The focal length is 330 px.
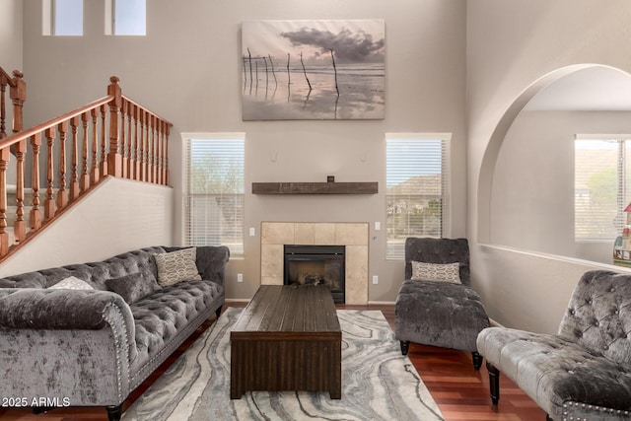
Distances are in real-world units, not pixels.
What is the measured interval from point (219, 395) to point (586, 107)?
19.8 feet

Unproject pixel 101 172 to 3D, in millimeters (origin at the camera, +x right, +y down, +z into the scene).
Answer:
(-2336, -419, 3592)

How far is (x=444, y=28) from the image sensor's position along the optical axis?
477 centimetres

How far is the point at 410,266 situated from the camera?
4121 millimetres

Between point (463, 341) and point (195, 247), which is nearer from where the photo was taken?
point (463, 341)

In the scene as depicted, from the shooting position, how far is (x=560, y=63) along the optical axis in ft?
9.05

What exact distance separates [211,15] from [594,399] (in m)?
5.70

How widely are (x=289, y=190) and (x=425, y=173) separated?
2021 mm

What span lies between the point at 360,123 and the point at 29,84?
4855mm

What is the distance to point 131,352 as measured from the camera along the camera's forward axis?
6.59 ft

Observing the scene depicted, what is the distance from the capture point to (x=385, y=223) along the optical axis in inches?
189

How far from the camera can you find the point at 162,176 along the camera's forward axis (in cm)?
469

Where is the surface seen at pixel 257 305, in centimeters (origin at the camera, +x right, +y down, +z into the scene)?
(-51, 84, 294)

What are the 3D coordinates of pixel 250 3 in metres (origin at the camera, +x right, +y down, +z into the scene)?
(-0.94, -3.02, 4.80)

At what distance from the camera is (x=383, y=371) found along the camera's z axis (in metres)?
2.71

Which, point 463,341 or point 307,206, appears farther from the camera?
point 307,206

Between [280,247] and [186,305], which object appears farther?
[280,247]

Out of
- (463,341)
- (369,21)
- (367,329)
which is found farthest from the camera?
(369,21)

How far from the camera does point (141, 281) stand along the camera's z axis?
322 centimetres

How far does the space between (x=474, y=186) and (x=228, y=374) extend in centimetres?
376

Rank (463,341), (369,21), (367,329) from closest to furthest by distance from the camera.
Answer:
(463,341), (367,329), (369,21)

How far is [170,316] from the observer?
2.66m

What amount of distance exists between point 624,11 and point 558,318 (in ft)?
7.62
